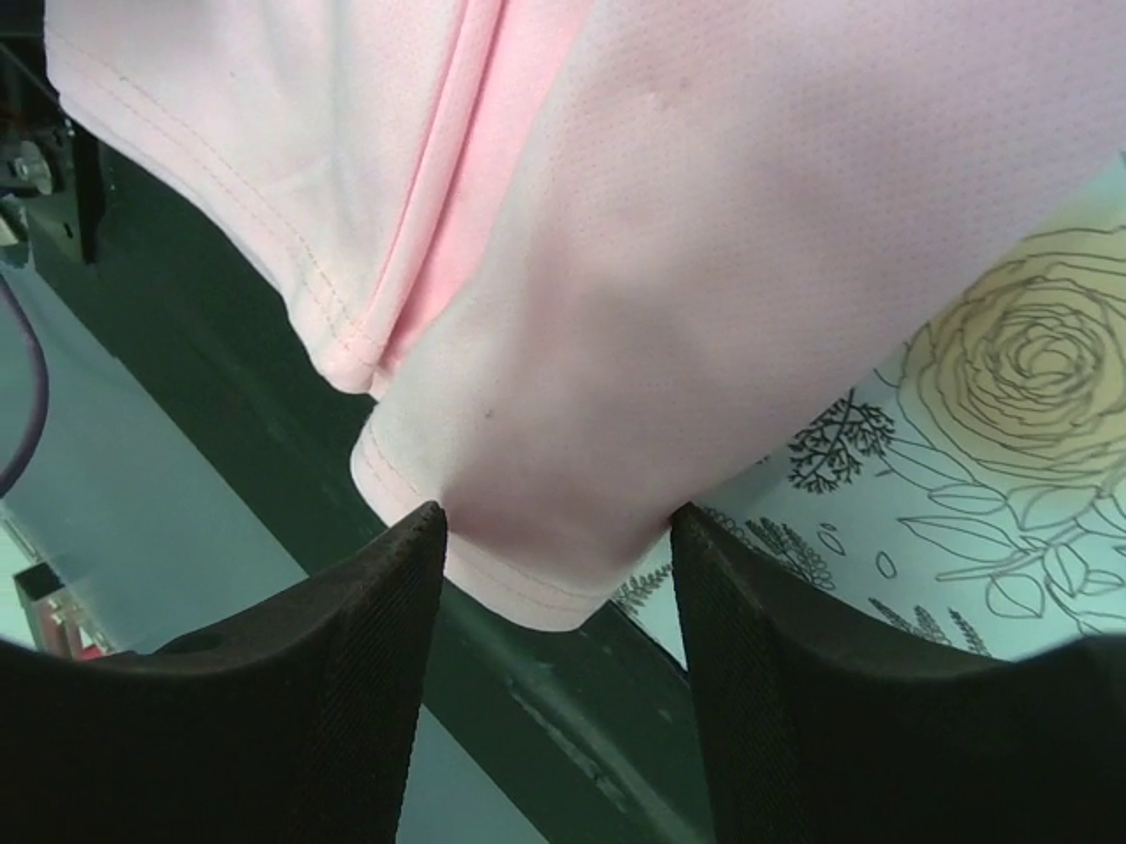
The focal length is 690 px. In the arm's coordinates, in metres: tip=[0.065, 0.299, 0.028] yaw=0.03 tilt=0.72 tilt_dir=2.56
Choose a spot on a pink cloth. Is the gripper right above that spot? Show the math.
Pink cloth: pixel (604, 238)
Going straight down, the gripper lands at: (557, 518)
Offset right in the picture ~ 0.009 m
Offset up in the picture ~ 0.061 m
Picture right, in the arm's axes = (cos(yaw), sin(yaw)) = (cos(0.03), sin(0.03)) = (1.000, 0.030)
Picture up, in the arm's axes = (-sin(yaw), cos(yaw)) = (-0.030, 1.000)
Move = offset right * picture right + offset up * picture up = 0.009 * (1.000, 0.030) + 0.061 * (-0.030, 1.000) = (0.007, 0.061) m
Goal = tip + move = (0.065, 0.299) + (0.007, 0.061) = (0.072, 0.360) m
Length of the move = sqrt(0.007**2 + 0.061**2) = 0.061 m
Lined up (within 0.02 m)? 0.061 >= 0.02, so no
